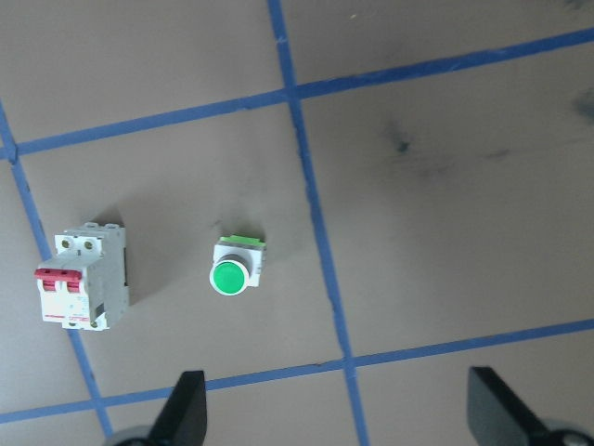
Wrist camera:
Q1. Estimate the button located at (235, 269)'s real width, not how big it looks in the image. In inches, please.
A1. 1.1

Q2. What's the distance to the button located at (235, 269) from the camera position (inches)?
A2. 12.0

